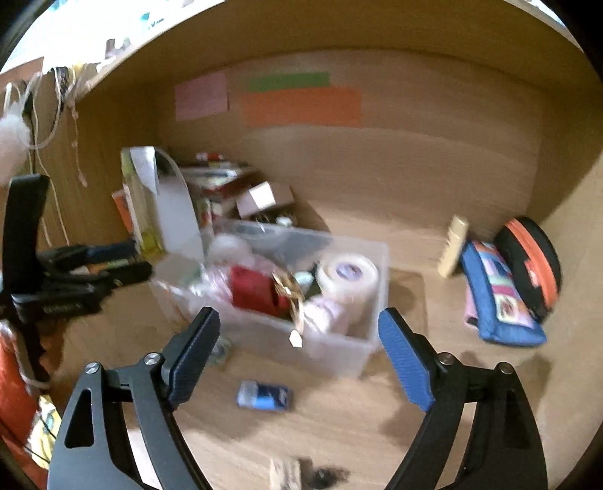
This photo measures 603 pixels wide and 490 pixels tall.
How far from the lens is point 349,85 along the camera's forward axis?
279 millimetres

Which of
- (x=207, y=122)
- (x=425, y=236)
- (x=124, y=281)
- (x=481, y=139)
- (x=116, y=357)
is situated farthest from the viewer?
(x=207, y=122)

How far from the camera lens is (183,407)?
0.573ft

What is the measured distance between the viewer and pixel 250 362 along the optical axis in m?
0.229

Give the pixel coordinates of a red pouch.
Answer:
[254, 290]

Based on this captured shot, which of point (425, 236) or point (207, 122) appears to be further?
point (207, 122)

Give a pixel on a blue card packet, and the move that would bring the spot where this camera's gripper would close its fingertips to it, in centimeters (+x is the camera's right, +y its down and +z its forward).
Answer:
(264, 396), offset (-3.3, 10.1, 5.8)

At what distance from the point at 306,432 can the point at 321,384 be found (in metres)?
0.054

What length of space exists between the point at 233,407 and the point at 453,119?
455 millimetres

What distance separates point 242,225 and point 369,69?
310 millimetres

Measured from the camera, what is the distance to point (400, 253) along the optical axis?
1.273ft

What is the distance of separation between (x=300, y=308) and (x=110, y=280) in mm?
173

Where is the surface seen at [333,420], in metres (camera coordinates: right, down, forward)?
(0.033, 0.155, 0.170)

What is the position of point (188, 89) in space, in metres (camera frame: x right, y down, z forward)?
(-0.227, -0.335, 0.360)

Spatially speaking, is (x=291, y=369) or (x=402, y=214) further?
(x=402, y=214)

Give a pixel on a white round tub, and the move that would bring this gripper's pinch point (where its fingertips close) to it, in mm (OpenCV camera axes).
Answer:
(347, 275), offset (52, -9, 118)

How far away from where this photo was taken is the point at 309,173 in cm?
38.1

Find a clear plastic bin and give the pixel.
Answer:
[339, 351]

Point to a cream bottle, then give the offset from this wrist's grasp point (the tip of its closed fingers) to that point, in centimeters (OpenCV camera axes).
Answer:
[452, 245], offset (23.2, -4.4, 16.5)

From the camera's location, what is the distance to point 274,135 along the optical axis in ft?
1.197

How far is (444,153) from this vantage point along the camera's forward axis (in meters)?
0.277

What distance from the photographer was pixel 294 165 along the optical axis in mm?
381
